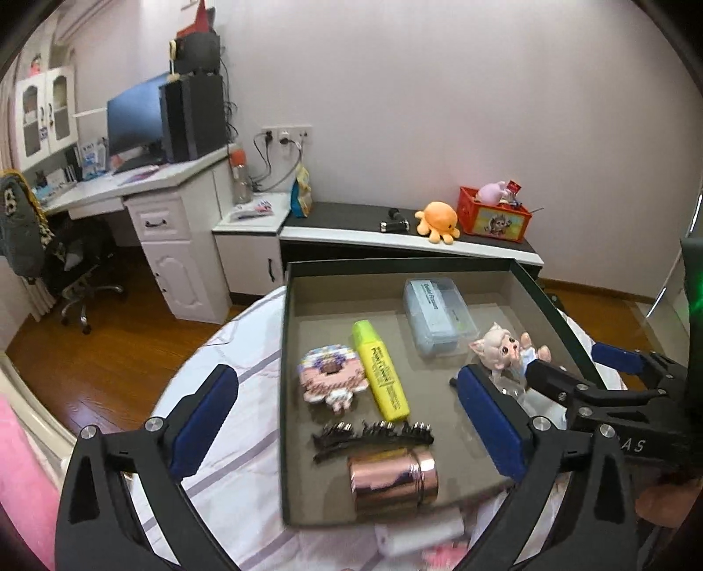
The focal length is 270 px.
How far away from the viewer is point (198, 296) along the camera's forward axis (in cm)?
107.7

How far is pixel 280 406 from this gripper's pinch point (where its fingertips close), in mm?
63

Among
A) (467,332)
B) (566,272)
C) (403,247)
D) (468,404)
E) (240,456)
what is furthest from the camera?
(566,272)

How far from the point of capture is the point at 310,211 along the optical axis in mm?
1206

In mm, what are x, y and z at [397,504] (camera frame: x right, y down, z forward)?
(31, 127, 120)

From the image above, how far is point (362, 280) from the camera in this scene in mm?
288

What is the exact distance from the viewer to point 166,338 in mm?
1091

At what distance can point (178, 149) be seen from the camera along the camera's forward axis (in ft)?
2.730

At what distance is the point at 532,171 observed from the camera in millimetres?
1067

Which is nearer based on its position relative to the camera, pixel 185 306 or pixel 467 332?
pixel 467 332

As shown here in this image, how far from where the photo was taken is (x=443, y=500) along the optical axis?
5.69 inches

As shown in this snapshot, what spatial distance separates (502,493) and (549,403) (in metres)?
0.084

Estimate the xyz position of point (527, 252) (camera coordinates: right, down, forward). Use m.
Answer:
(0.848, -0.169, 1.042)

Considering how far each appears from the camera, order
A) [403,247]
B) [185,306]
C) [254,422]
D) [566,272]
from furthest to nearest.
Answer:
[566,272]
[185,306]
[403,247]
[254,422]

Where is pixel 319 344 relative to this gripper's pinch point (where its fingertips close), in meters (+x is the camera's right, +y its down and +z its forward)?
(-0.025, 0.019, 0.129)

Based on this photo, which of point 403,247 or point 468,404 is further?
point 403,247

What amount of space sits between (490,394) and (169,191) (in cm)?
101.8

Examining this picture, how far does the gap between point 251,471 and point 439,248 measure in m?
0.992

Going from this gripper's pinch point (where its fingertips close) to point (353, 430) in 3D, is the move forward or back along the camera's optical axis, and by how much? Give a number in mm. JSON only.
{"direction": "forward", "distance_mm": 54}

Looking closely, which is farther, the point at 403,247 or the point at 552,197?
the point at 552,197

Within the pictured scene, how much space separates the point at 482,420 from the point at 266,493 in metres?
0.162

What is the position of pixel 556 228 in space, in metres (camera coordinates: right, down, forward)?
(1.278, -0.369, 1.239)

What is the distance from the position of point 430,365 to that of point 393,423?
0.072 metres

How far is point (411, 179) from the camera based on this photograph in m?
1.204

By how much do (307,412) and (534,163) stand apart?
151.6 cm

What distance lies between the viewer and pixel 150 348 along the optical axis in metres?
1.035

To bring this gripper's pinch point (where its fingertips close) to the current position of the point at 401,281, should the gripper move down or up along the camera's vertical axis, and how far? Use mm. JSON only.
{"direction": "up", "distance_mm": 43}
